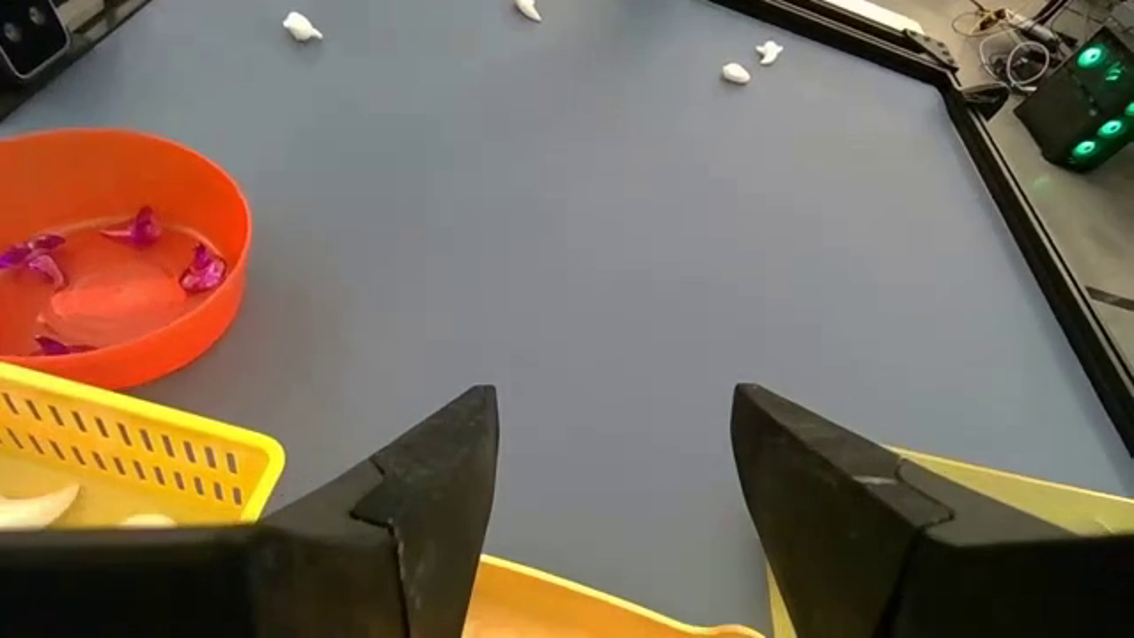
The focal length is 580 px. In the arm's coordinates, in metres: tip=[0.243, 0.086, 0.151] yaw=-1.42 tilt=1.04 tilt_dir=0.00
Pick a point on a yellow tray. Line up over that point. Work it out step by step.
Yellow tray: at (155, 459)
Going straight down, the gripper lands at: (508, 575)
Offset right in the picture ≈ -0.128 m
Offset up in the picture ≈ 0.032 m
Picture right, in the arm's axes = (cos(yaw), sin(yaw)) = (cos(-1.42), sin(-1.42)) = (0.150, -0.989)
Picture up, in the arm's axes = (-sin(yaw), cos(yaw)) = (0.989, 0.150)
Move = offset right × picture right + offset up × picture up = -0.128 × (0.150, -0.989) + 0.032 × (0.989, 0.150) = (0.012, 0.131) m
New position = tip + move = (0.243, 0.086) + (0.012, 0.131) = (0.255, 0.217) m
Length of the move = √(0.012² + 0.131²) = 0.132 m
Lined up before the move (within 0.02 m)? 0.132 ≥ 0.02, so no
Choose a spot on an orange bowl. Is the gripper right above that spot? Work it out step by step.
Orange bowl: at (80, 176)
Going straight down, the gripper lands at: (508, 575)
Offset right in the picture ≈ -0.205 m
Offset up in the picture ≈ 0.155 m
Picture right, in the arm's axes = (cos(yaw), sin(yaw)) = (cos(-1.42), sin(-1.42)) = (0.150, -0.989)
Picture up, in the arm's axes = (-sin(yaw), cos(yaw)) = (0.989, 0.150)
Move = offset right × picture right + offset up × picture up = -0.205 × (0.150, -0.989) + 0.155 × (0.989, 0.150) = (0.123, 0.226) m
New position = tip + move = (0.243, 0.086) + (0.123, 0.226) = (0.366, 0.312) m
Length of the move = √(0.123² + 0.226²) = 0.257 m
Lined up (within 0.02 m)? 0.257 ≥ 0.02, so no
